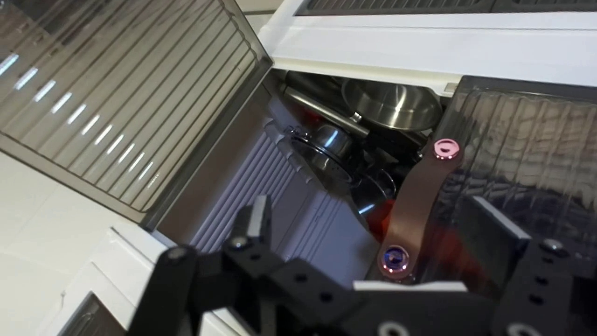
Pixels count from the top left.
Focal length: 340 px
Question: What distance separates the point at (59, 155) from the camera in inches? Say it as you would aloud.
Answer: nine inches

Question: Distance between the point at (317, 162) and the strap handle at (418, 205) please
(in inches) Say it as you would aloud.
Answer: eleven inches

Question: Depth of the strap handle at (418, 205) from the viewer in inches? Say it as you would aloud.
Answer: eight inches

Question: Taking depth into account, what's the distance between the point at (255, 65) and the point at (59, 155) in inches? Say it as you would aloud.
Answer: eight inches

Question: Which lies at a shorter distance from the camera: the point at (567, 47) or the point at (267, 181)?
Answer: the point at (567, 47)

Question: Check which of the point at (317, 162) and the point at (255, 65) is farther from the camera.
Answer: the point at (317, 162)

